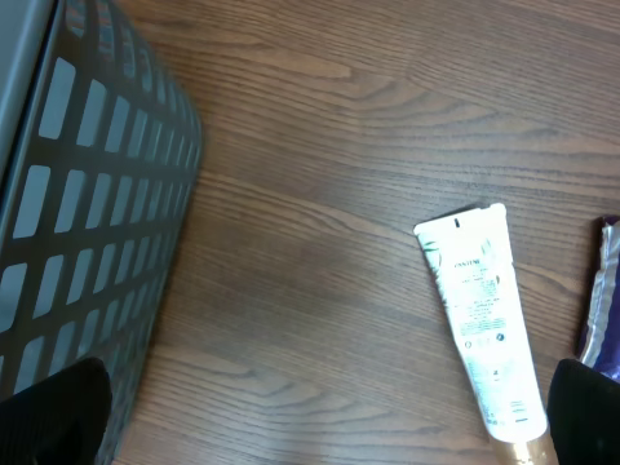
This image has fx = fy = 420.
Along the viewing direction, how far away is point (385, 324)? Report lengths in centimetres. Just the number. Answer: 37.8
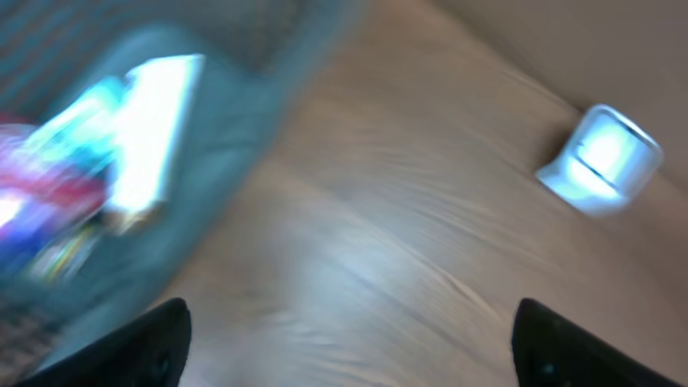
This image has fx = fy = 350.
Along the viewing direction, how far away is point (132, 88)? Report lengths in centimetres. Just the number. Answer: 42.5
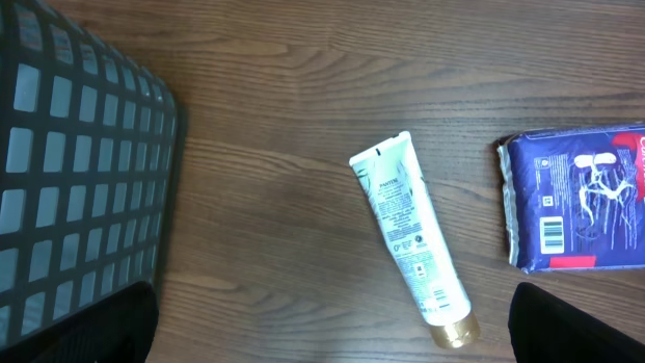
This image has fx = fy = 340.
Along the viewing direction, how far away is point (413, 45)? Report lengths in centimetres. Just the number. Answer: 36.6
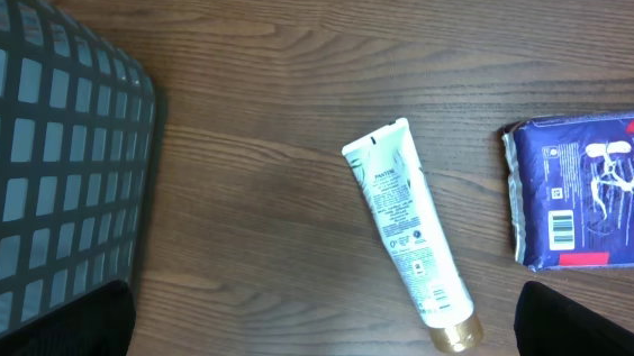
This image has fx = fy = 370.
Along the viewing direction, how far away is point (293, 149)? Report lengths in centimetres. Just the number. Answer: 38.7
